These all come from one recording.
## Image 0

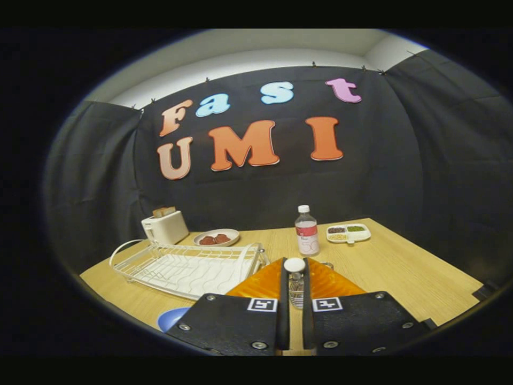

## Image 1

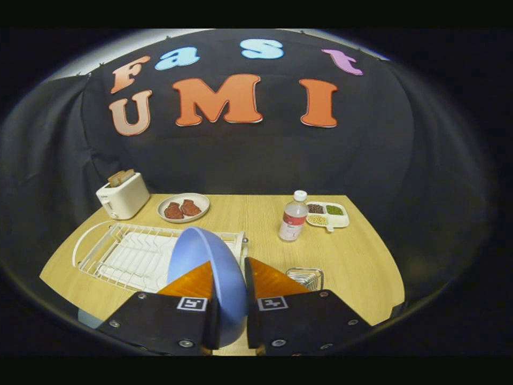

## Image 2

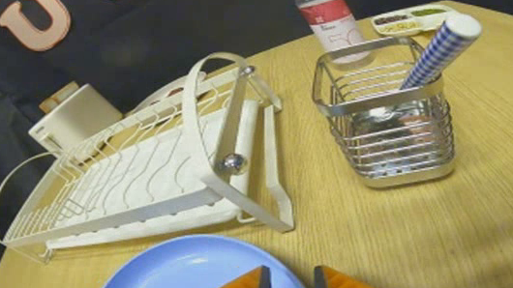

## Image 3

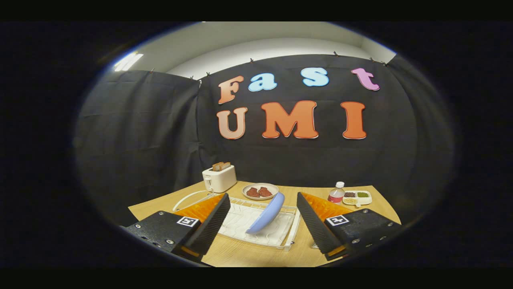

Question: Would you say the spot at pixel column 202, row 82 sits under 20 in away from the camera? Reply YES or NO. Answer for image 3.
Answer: NO.

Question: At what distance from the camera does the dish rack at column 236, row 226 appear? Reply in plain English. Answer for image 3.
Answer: The dish rack at column 236, row 226 lies at roughly 15.4 in from the camera.

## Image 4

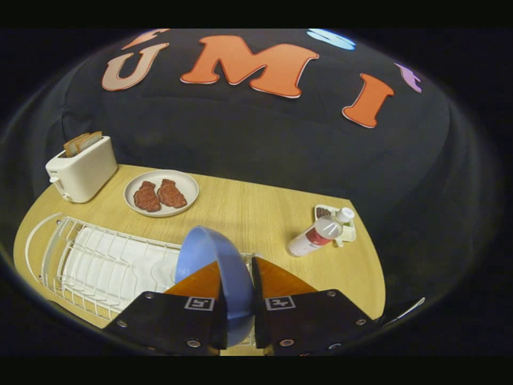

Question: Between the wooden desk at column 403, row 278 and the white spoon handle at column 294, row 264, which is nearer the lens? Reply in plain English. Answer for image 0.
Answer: Between the white spoon handle at column 294, row 264 and the wooden desk at column 403, row 278, the one that comes first in depth is the white spoon handle.

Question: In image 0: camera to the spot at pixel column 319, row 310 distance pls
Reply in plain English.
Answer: The spot at pixel column 319, row 310 appears at a camera distance of 2.2 in.

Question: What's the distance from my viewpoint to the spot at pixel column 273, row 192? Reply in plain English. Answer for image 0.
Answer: The distance between the camera and the spot at pixel column 273, row 192 comes out to 31.2 in.

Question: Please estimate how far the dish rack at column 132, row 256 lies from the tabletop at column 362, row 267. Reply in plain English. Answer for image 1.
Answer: Going straight from the dish rack at column 132, row 256 to the tabletop at column 362, row 267 covers 25.8 in.

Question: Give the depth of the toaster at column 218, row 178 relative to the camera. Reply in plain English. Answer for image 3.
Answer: The toaster at column 218, row 178 lies at roughly 24.9 in from the camera.

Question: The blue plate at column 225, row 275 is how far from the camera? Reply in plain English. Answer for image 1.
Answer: The depth at the blue plate at column 225, row 275 is 3.8 in.

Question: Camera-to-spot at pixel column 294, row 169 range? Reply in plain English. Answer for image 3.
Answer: The z-distance from the camera to the spot at pixel column 294, row 169 is 30.1 in.

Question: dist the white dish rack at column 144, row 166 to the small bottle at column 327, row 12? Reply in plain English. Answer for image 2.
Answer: The distance separating the white dish rack at column 144, row 166 and the small bottle at column 327, row 12 is roughly 13.8 in.

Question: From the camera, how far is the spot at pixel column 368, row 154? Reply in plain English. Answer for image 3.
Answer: From where the picture was taken, the spot at pixel column 368, row 154 is about 22.5 in away.

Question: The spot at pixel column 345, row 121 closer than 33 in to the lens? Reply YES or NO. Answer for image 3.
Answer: YES.

